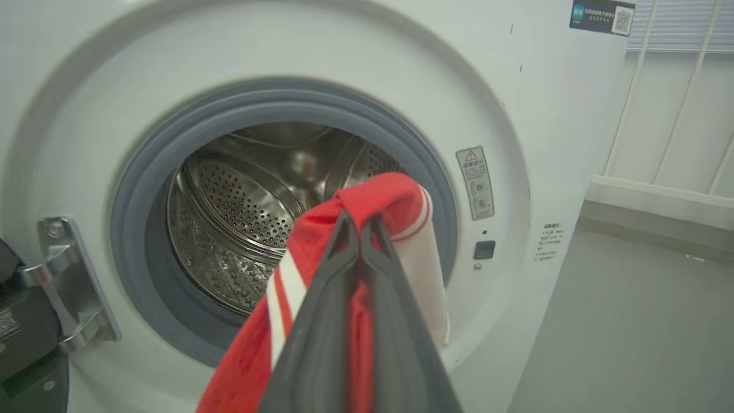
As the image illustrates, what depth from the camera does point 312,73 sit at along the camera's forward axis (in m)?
0.223

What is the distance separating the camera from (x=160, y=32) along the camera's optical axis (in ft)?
0.640

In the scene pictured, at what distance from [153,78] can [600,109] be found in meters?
0.382

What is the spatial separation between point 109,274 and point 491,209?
38.7 centimetres

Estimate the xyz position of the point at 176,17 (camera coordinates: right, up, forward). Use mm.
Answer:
(-134, 127, 192)

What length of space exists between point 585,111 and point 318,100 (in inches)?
9.52

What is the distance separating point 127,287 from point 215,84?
0.214 metres

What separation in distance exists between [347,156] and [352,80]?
459 millimetres

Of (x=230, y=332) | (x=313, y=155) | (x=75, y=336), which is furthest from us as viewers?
(x=313, y=155)

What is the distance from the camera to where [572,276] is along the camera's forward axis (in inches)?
40.57

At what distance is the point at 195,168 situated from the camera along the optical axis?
617 mm

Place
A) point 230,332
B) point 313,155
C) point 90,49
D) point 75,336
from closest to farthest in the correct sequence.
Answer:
point 90,49 → point 75,336 → point 230,332 → point 313,155

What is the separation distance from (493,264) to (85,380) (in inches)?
18.22

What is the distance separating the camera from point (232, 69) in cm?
21.3

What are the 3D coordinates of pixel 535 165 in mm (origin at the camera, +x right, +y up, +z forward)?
(161, 31, 267)

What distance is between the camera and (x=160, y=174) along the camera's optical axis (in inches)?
9.15

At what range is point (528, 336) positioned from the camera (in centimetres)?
36.4

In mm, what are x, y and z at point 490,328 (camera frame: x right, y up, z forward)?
(152, -161, 344)

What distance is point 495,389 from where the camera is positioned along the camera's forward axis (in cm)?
39.9

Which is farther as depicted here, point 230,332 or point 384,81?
point 230,332

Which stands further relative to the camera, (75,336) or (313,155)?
(313,155)

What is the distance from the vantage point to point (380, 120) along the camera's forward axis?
0.797 ft

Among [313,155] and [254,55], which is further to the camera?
[313,155]
